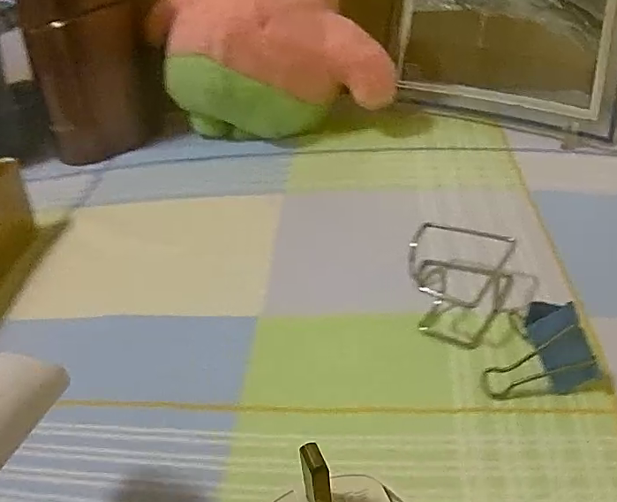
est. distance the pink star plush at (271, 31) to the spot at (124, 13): 0.147 m
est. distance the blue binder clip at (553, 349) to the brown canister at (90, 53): 0.464 m
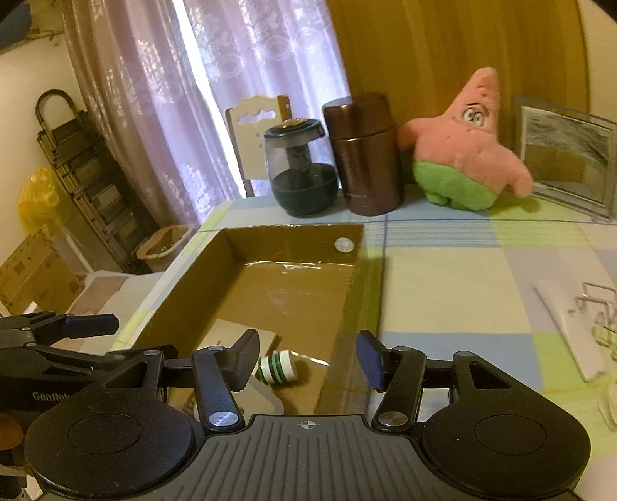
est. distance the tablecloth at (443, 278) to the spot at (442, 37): 0.400 m
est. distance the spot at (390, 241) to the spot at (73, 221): 1.926 m
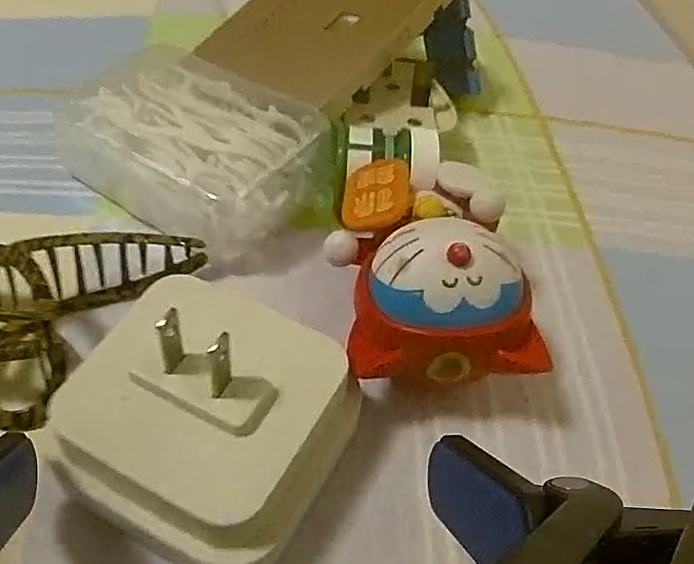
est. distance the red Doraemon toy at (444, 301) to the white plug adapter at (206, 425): 0.062 m
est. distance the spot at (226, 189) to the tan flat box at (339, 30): 0.088 m
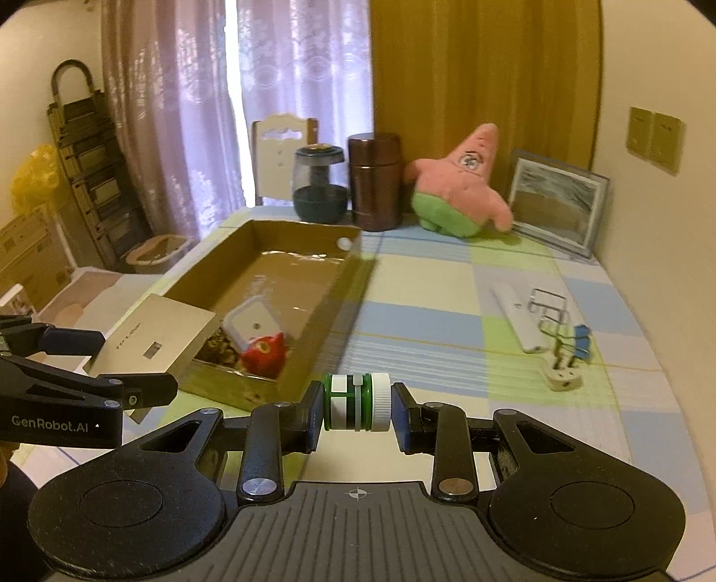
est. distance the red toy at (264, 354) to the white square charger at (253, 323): 0.079 m
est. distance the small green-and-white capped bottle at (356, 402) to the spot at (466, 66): 0.690 m
